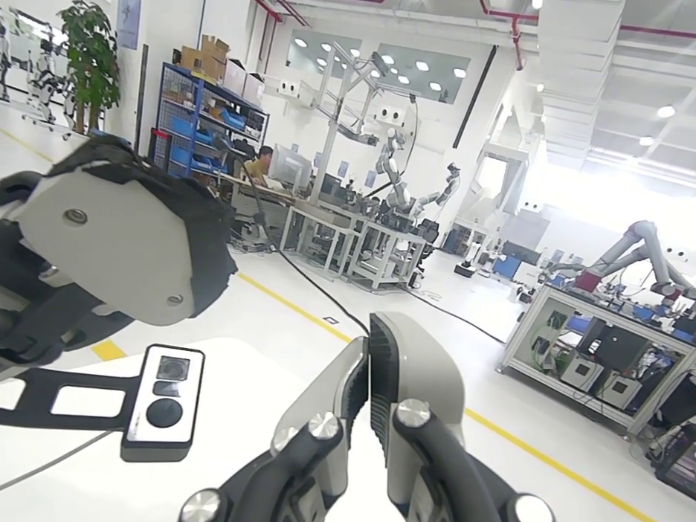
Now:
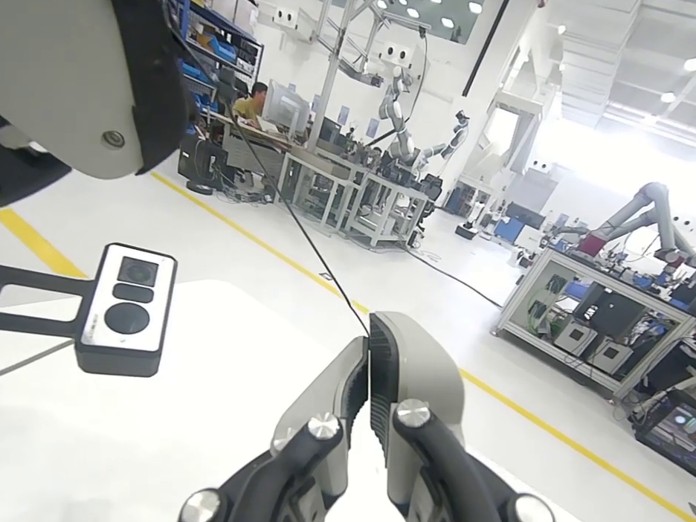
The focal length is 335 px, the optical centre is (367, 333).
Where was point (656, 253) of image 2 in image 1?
[653, 287]
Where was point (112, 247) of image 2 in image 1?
[153, 349]
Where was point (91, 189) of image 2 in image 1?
hidden
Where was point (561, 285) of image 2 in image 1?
[562, 321]
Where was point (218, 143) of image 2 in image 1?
[228, 200]
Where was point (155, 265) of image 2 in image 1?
[187, 361]
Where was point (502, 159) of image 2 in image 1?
[494, 202]
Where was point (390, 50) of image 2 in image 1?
[384, 111]
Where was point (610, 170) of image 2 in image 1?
[598, 209]
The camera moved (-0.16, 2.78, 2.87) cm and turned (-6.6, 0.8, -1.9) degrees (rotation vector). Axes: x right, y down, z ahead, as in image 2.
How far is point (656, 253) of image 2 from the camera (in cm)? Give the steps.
Match in image 1: (653, 287)
Lens distortion: small
Without the rotation = (653, 287) rotated by (6.6, -0.8, 1.9) degrees = (653, 257)
Disparity in y = 257 − 253 = 4 px, too small to triangulate
Depth by eye ≈ 276.6 cm
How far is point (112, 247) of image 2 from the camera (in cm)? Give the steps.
Match in image 1: (153, 349)
Lens distortion: small
Without the rotation = (153, 349) rotated by (6.6, -0.8, 1.9) degrees = (146, 303)
Disparity in y = 303 − 247 = 56 px
Pixels from centre = 303 − 333 = -30 px
Depth = (focal length × move down − pixels from centre × move ahead) ÷ disparity = (335 × 2.78 − (-30) × 2.87) ÷ 56 = (931.3 − (-86.1)) ÷ 56 = 1017.4 ÷ 56 = 18.2 cm
